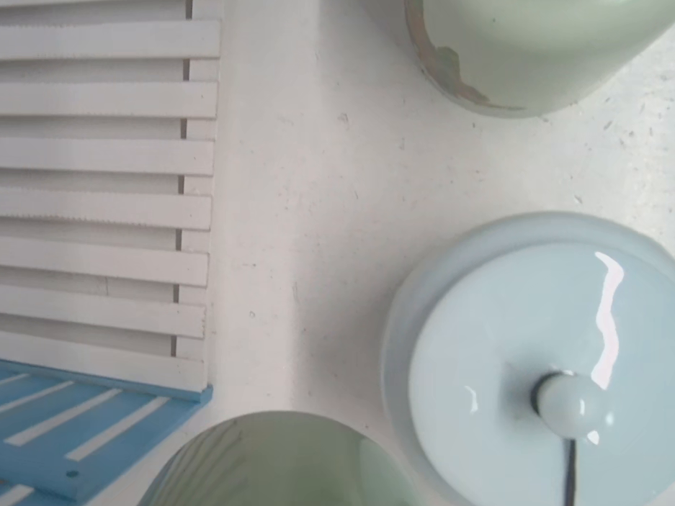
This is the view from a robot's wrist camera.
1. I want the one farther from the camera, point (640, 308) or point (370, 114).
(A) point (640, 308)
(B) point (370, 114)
(B) point (370, 114)
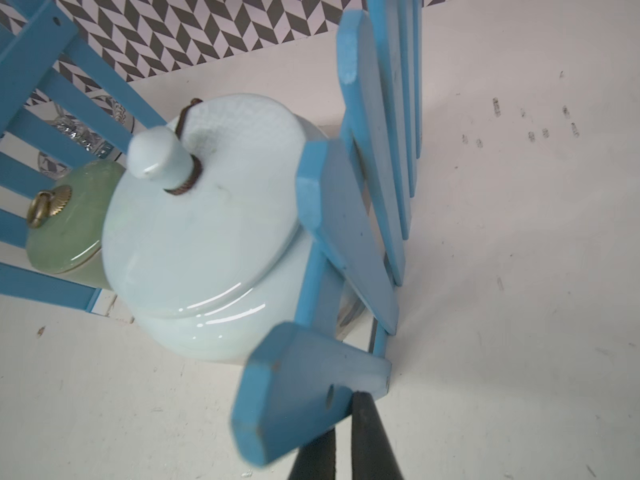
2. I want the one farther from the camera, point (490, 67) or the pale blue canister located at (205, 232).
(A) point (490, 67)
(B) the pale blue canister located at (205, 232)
(A) point (490, 67)
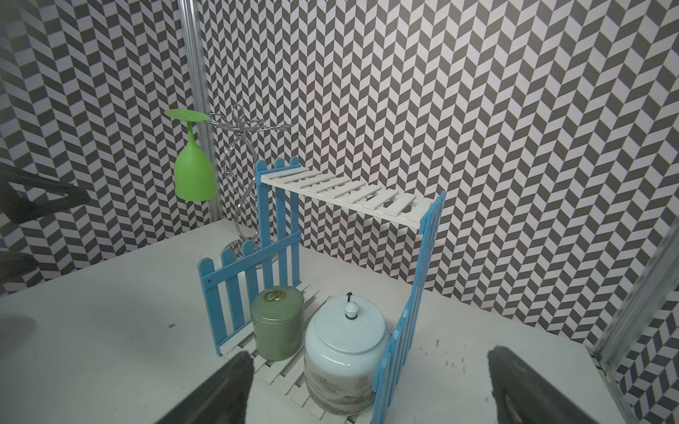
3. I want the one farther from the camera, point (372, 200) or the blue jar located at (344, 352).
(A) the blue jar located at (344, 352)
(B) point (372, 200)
(B) point (372, 200)
